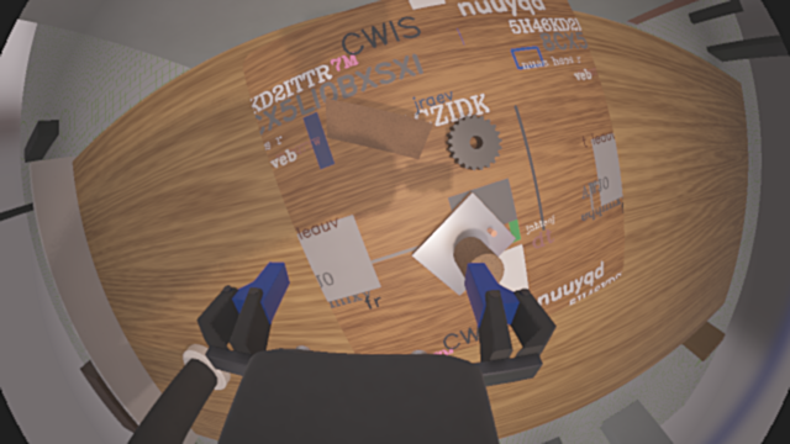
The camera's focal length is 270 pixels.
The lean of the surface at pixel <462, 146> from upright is 90 degrees.
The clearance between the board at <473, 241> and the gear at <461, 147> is 2 centimetres.
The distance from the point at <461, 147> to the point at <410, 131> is 5 centimetres.
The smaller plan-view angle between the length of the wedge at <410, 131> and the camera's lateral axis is 14 degrees.
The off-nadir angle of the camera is 14 degrees.
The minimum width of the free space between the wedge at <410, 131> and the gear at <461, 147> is 2 centimetres.
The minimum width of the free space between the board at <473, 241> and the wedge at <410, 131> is 6 centimetres.
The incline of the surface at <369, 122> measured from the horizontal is 52 degrees.
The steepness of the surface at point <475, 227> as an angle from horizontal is 0 degrees.
